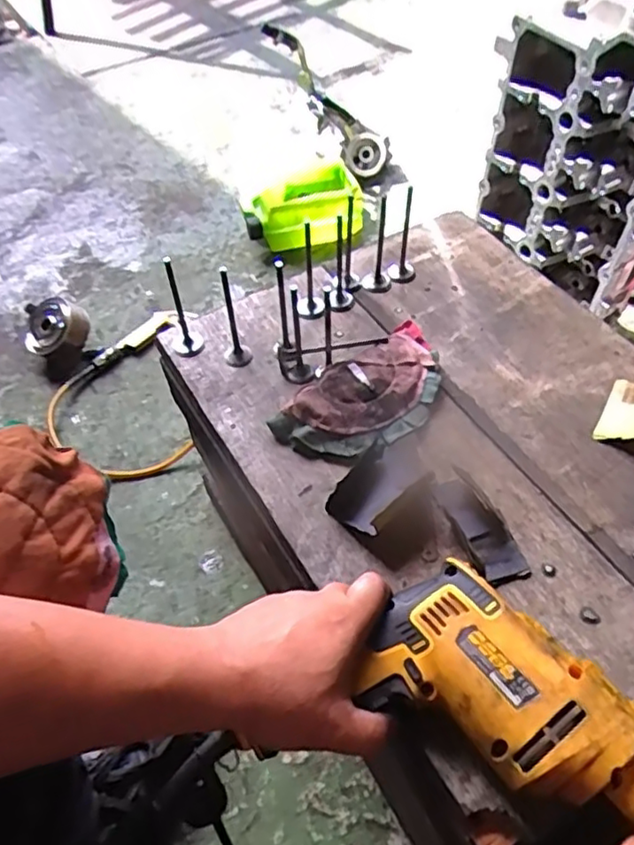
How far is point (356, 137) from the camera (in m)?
1.217
